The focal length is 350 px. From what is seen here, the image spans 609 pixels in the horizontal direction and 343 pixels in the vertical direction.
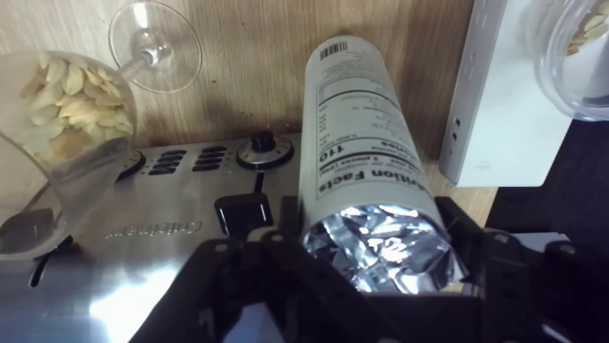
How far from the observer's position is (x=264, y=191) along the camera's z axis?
0.269 metres

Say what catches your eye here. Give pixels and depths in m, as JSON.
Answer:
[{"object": "tube", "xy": [358, 129], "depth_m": 0.168}]

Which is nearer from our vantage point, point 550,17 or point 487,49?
point 550,17

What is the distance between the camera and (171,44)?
1.008ft

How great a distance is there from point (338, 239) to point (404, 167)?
0.143ft

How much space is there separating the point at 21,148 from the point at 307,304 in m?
0.129

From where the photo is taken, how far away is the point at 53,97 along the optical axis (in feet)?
0.531

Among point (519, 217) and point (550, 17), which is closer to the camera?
point (550, 17)

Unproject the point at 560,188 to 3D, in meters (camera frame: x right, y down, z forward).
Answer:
(0.989, 0.059, 1.349)

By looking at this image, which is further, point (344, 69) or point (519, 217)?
point (519, 217)

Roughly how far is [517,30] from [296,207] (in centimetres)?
20.5

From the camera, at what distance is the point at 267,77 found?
32.3cm

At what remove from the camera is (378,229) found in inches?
5.50

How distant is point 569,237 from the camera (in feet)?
4.882

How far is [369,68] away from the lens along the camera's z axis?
21.7 centimetres

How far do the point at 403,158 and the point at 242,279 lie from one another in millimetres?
89

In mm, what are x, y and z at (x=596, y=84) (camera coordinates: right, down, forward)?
(204, -62, 245)

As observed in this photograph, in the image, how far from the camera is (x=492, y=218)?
4.708 ft
